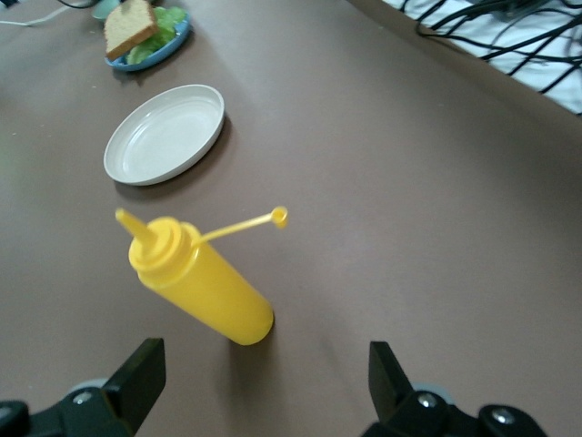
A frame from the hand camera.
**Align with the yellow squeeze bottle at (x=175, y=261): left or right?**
left

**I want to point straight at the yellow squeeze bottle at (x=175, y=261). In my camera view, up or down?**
up

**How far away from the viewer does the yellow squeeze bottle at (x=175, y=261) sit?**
approximately 21.2 cm

